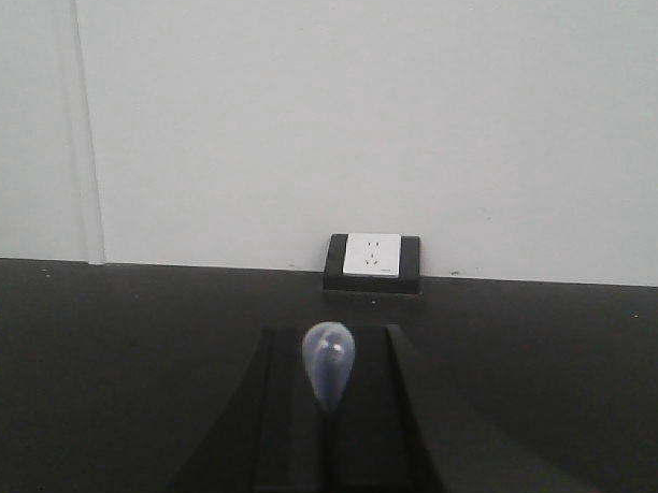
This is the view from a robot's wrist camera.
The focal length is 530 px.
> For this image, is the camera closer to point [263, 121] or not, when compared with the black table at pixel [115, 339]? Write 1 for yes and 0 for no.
0
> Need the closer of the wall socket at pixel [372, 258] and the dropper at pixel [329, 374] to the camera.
The dropper is closest.
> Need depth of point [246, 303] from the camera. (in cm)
Maybe 77.7 cm.
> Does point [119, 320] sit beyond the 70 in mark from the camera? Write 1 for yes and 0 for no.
0
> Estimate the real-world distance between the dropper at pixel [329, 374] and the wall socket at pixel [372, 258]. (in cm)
It comes to 73.3 cm.
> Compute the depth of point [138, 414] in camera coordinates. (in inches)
Estimated at 20.2 in.
